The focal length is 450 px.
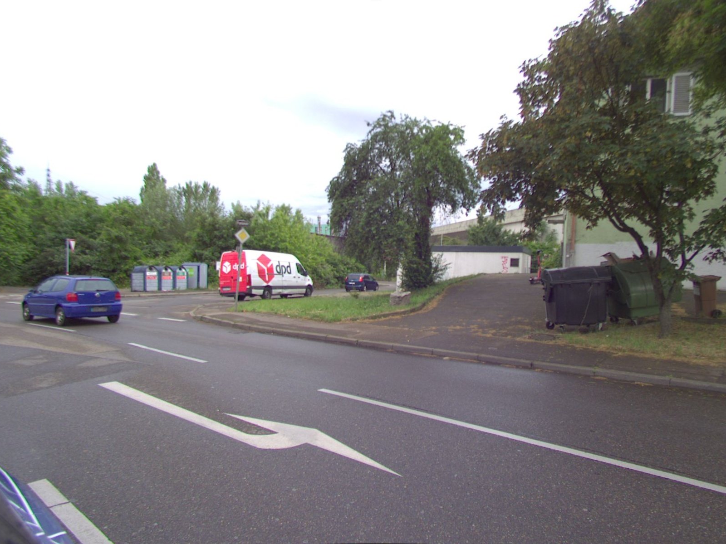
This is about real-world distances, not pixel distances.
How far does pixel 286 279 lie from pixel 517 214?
147ft

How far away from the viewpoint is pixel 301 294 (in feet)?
89.9

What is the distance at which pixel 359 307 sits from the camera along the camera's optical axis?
15.2 meters

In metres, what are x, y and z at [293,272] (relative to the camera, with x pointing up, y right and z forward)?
(-0.02, -4.04, 26.57)

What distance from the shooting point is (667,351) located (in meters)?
7.93

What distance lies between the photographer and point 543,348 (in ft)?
28.2

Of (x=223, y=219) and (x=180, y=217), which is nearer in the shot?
(x=223, y=219)

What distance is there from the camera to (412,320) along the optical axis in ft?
41.8

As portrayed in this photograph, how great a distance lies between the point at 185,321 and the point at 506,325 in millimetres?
10309

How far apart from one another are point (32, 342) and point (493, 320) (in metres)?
11.0

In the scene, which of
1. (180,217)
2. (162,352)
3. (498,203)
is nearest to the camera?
(498,203)

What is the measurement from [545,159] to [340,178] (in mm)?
12058

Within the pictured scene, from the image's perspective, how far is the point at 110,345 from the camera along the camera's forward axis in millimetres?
9869

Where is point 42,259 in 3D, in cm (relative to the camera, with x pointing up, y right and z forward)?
(92, -2530, 3679)

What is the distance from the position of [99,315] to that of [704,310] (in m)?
15.2

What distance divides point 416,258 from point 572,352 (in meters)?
7.94

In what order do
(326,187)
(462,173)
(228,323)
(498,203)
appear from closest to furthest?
(498,203)
(228,323)
(462,173)
(326,187)

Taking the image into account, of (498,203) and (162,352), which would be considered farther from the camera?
(162,352)

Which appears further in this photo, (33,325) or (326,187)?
(326,187)

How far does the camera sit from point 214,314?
16574mm

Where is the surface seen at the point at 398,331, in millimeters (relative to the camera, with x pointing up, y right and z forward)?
(-1416, 871, 11077)

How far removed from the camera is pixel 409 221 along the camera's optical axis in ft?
54.2

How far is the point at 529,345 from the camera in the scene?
8952 millimetres
